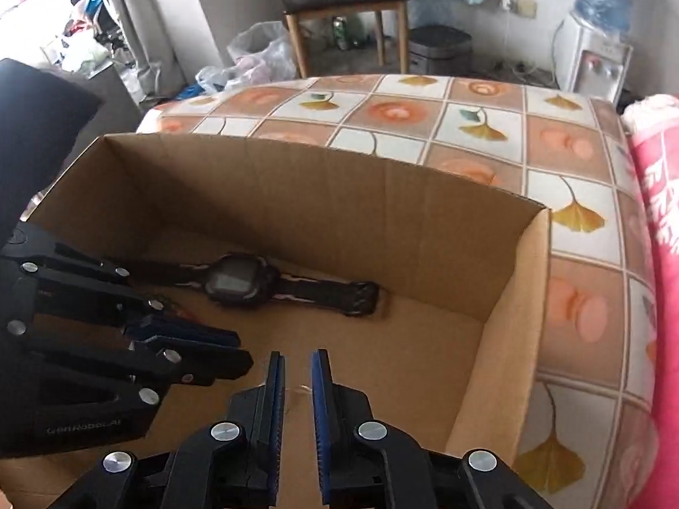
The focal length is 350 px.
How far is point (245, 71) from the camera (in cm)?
124.9
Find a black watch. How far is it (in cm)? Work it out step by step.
Location: (240, 280)
Endpoints: (249, 307), (254, 255)
Apparent size = sqrt((254 - 249)^2 + (307 - 255)^2) = 52 px
Physical size ≈ 3.8 cm
Distance = focal length * physical size / apparent size = 350 * 3.8 / 52 = 25.6 cm
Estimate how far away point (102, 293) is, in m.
0.141
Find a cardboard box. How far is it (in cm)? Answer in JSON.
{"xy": [457, 251], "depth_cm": 16.7}
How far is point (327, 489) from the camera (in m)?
0.066
